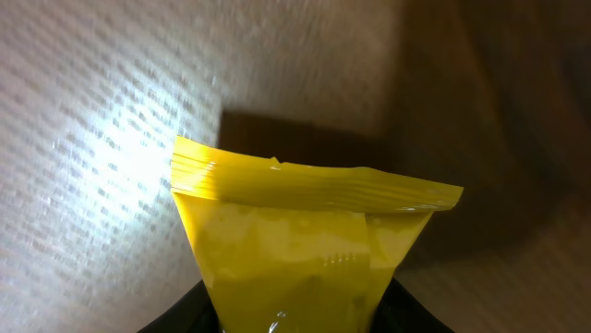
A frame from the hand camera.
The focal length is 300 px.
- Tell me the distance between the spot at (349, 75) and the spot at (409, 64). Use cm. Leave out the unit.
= 1.6
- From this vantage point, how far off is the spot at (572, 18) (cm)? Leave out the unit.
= 7.5
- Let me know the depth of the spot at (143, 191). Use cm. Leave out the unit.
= 8.5
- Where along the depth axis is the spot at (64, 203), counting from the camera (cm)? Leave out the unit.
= 8.5
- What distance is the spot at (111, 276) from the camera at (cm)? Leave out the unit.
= 9.5
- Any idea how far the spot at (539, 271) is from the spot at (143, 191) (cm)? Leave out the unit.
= 13.4
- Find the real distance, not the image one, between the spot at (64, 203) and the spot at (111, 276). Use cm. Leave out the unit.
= 2.7
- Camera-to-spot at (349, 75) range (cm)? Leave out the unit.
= 7.7
